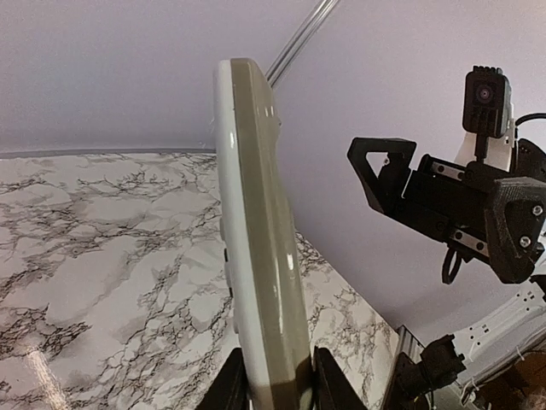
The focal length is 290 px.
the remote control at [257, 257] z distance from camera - 7.5 centimeters
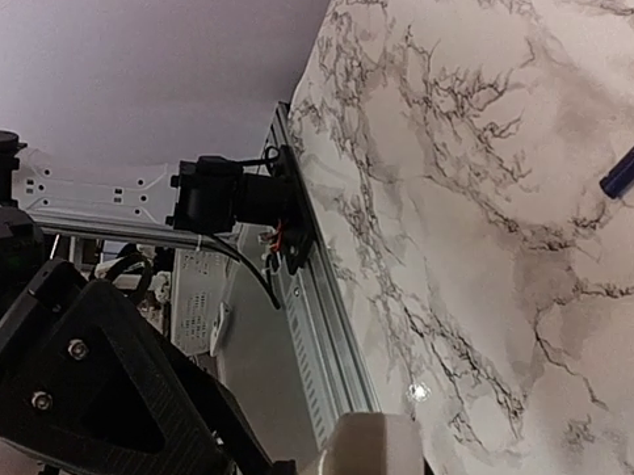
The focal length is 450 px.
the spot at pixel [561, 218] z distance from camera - 19.2 centimeters
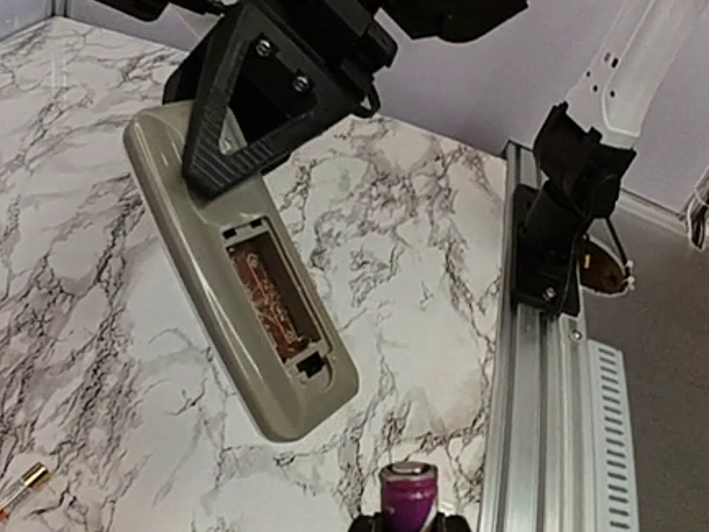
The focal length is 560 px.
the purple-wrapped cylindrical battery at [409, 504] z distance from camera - 8.9 centimeters
